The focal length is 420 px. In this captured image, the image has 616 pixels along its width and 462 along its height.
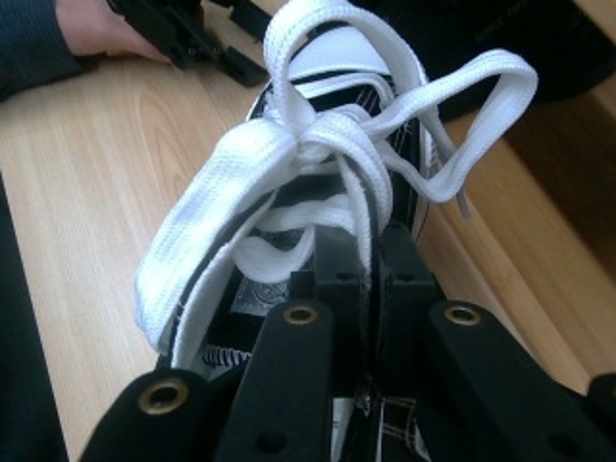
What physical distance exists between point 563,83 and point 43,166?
42.6cm

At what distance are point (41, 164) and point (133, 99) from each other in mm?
91

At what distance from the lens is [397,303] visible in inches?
3.11

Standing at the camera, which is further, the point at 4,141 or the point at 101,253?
the point at 4,141

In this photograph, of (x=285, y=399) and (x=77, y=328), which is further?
(x=77, y=328)

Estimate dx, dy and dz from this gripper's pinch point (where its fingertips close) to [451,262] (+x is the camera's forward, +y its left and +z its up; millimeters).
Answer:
(188, -93, -17)

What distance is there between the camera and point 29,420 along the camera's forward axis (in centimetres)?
30.1

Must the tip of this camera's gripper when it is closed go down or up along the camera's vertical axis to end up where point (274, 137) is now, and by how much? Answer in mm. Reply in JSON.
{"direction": "up", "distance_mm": 26}

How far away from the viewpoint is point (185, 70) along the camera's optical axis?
371mm

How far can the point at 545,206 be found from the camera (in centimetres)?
31.1

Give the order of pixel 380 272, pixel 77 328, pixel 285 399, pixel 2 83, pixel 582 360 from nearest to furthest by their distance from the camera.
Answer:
pixel 285 399
pixel 380 272
pixel 582 360
pixel 77 328
pixel 2 83

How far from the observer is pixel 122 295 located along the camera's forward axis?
0.979 feet

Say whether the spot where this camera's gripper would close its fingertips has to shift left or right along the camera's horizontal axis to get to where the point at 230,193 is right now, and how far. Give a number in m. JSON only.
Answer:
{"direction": "left", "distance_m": 0.028}

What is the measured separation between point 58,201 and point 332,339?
329mm

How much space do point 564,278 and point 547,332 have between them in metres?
0.044

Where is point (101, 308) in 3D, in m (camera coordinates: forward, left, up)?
(0.295, 0.145, -0.055)

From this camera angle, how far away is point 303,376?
0.193ft

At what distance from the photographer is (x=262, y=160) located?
0.090 m

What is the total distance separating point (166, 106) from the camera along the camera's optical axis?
14.04 inches

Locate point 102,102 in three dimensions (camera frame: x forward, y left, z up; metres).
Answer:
(0.360, 0.176, 0.110)

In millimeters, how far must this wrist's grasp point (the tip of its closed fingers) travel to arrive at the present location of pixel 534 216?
253

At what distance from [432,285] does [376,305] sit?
0.51 inches

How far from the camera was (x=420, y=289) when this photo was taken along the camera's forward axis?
0.079 metres

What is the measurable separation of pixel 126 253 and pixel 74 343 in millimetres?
70

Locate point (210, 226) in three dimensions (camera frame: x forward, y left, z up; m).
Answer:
(0.093, 0.021, 0.001)

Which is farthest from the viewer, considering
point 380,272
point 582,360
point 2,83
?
point 2,83

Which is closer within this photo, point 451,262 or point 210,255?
point 210,255
